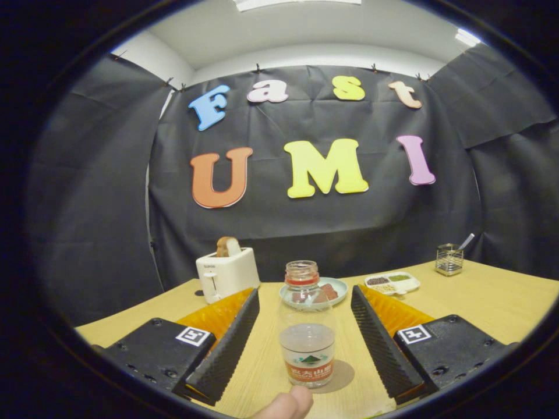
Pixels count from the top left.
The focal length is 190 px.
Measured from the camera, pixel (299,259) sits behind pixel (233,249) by 145 millimetres.
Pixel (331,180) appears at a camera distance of 755 millimetres.
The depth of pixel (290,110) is 843 millimetres.
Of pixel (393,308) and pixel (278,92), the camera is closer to pixel (393,308).
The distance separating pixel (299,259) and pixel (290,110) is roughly 808 millimetres.
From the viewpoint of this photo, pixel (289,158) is 801 millimetres away.
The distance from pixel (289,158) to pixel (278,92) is 499 millimetres.
